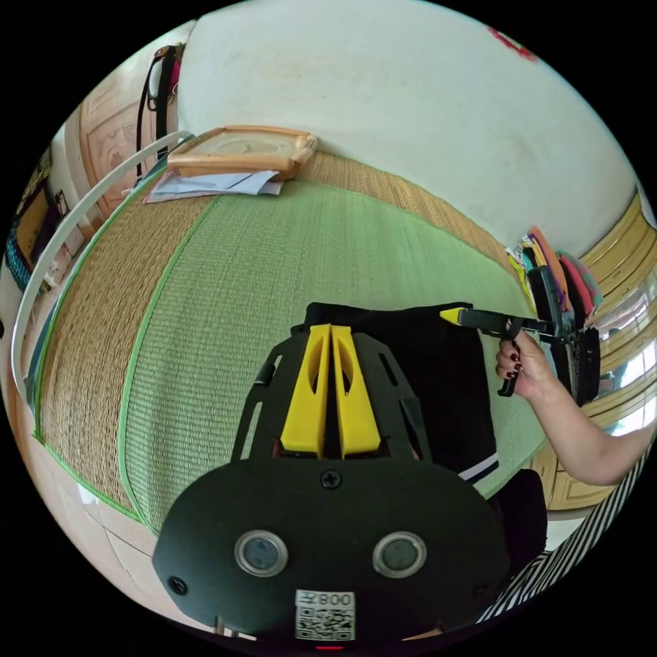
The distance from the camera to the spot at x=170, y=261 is 228 millimetres.
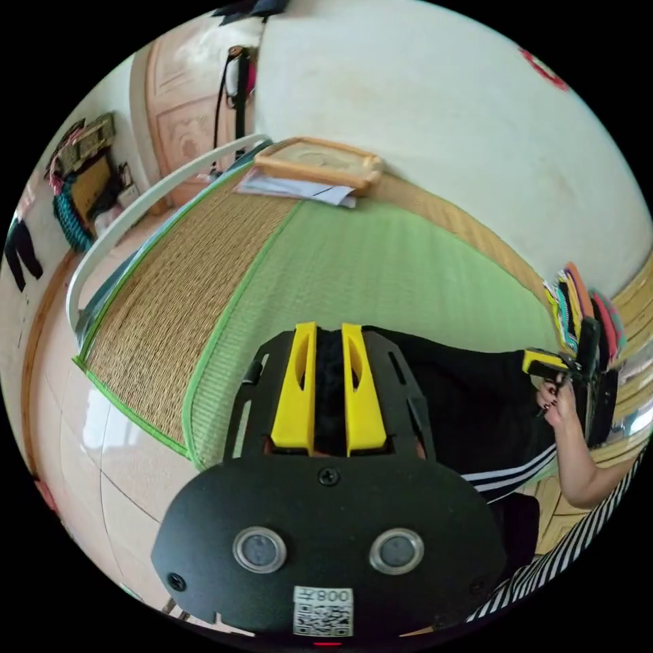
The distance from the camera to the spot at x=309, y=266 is 334 millimetres.
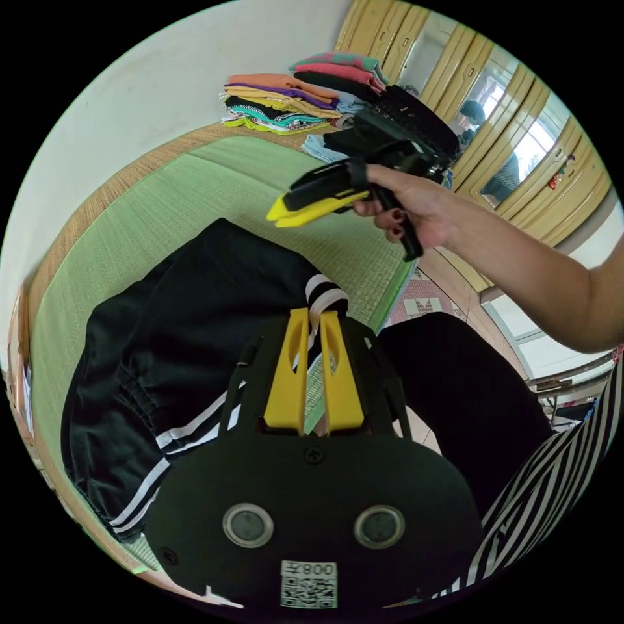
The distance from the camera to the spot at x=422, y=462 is 41 millimetres.
